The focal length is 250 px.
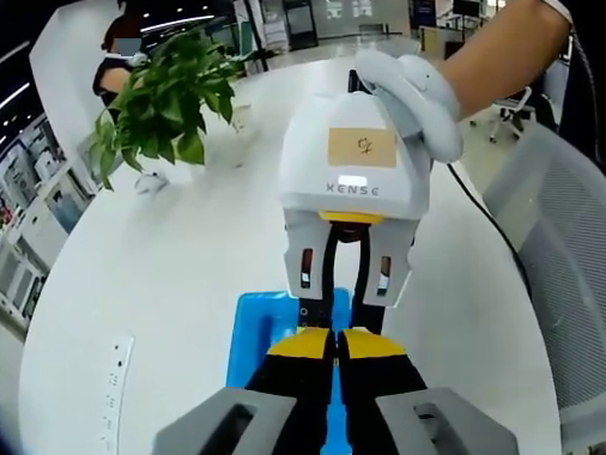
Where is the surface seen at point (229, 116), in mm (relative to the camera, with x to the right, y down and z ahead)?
(-179, -256, 537)

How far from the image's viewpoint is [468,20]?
2.617 m

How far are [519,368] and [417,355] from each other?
0.128m

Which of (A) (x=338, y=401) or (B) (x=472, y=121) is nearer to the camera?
(A) (x=338, y=401)

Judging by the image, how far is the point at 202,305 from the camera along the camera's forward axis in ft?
1.093

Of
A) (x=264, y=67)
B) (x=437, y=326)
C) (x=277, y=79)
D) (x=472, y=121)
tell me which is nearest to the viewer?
(x=437, y=326)

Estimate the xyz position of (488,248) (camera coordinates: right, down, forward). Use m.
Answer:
(0.254, 0.033, 0.281)

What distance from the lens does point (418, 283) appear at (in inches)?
11.10

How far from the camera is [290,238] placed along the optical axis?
0.164 meters

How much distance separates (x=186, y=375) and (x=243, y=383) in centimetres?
10.4

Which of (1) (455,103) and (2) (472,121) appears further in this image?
(2) (472,121)

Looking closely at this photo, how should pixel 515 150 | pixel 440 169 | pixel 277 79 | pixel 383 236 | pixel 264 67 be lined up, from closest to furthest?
pixel 383 236, pixel 515 150, pixel 440 169, pixel 277 79, pixel 264 67

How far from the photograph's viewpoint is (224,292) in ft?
1.119

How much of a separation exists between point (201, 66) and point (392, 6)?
584.7cm

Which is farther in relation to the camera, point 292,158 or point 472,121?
point 472,121

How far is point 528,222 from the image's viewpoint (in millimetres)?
285

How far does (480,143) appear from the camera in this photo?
1590 mm

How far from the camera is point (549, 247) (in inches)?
9.21

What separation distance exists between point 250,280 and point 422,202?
0.289 metres

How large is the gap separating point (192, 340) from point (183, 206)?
31.5 centimetres

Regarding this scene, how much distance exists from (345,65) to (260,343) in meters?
1.342

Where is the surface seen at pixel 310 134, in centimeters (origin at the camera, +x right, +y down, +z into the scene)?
(0.3, -3.6, 9.4)

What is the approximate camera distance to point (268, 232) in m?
0.402
